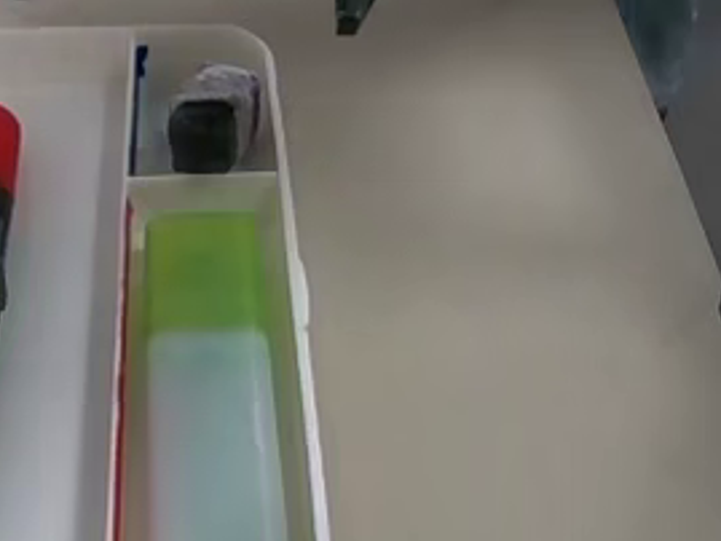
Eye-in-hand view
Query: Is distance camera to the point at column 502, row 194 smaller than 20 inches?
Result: Yes.
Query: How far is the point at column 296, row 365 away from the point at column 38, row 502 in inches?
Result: 2.2 inches.
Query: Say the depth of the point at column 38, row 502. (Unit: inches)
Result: 7.8 inches.
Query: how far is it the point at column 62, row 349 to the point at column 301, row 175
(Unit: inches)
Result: 3.1 inches.
